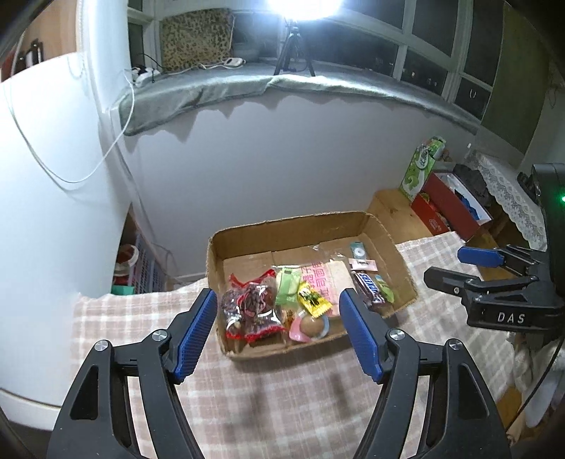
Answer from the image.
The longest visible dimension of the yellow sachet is 4.4 centimeters.
